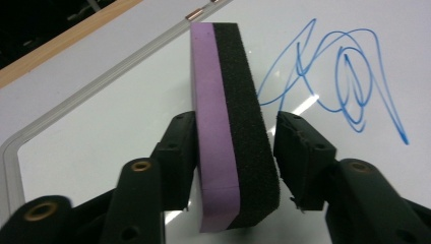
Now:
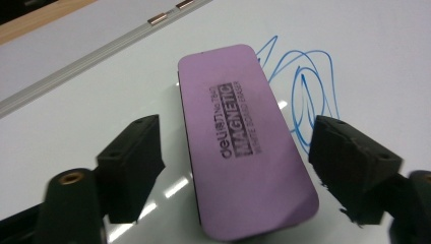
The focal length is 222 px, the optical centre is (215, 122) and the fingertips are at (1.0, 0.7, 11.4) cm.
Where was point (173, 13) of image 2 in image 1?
[208, 8]
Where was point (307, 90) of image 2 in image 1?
[352, 70]
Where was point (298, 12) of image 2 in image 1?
out of view
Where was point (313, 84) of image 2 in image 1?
[358, 63]
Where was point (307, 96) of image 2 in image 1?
[352, 75]
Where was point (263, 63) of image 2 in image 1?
[303, 47]
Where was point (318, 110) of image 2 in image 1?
[366, 89]
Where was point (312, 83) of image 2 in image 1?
[357, 62]
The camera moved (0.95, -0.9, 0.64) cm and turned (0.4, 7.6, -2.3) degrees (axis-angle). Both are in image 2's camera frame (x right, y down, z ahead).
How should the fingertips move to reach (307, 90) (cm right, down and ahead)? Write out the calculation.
Same point in image 1: (352, 70)
Lens distortion: small, but the parallax is too slight for a reliable depth
Estimated depth ≈ 15.6 cm
Right of the camera = (x − centre x) × depth ÷ focal length = (307 − 215) × 15.6 ÷ 222 = 6.5 cm
Down from the camera = (y − centre y) × depth ÷ focal length = (90 − 122) × 15.6 ÷ 222 = -2.2 cm
Offset = (right, down, depth) − fingertips = (6.5, -2.2, 15.6) − (1.0, 0.7, 11.4) = (5.5, -2.9, 4.2) cm
Between the fingers? no
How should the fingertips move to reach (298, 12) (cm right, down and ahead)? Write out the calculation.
Same point in image 1: out of view, so can't triangulate
Estimated depth ≈ 20.4 cm
Right of the camera = (x − centre x) × depth ÷ focal length = (298 − 215) × 20.4 ÷ 222 = 7.6 cm
Down from the camera = (y − centre y) × depth ÷ focal length = (12 − 122) × 20.4 ÷ 222 = -10.1 cm
Offset = (right, down, depth) − fingertips = (7.6, -10.1, 20.4) − (1.0, 0.7, 11.4) = (6.6, -10.8, 9.0) cm
Between the fingers? no
